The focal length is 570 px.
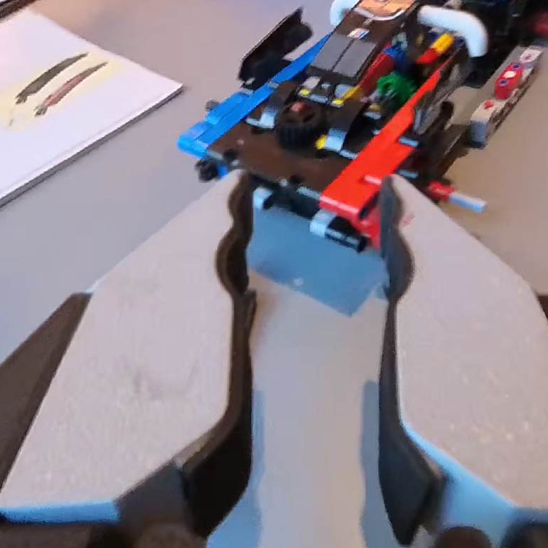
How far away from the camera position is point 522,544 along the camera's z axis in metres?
0.063

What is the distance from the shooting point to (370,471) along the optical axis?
0.592 ft

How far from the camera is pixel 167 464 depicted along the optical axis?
0.071 metres

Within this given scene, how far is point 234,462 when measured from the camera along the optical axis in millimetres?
76

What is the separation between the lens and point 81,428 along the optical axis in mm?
76

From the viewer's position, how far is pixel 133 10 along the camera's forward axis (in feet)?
1.431

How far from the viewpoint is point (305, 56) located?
0.256 m
